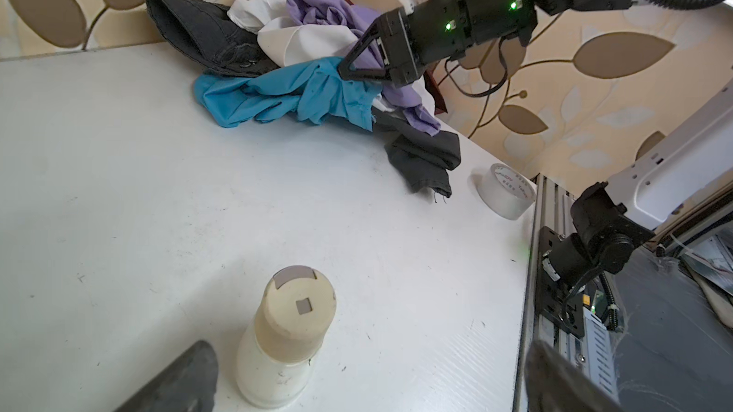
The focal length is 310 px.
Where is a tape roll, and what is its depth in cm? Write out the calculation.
Pixel: (508, 190)
Opposite edges: (487, 171), (526, 210)
Apparent size = √((526 − 487)² + (210 − 171)²) = 55 px
Actual size ≈ 9.4 cm
Depth = focal length × actual size / apparent size = 310 × 9.4 / 55 = 53.0 cm
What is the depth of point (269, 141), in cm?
46.6
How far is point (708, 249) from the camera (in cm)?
69.6
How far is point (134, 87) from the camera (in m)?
0.438
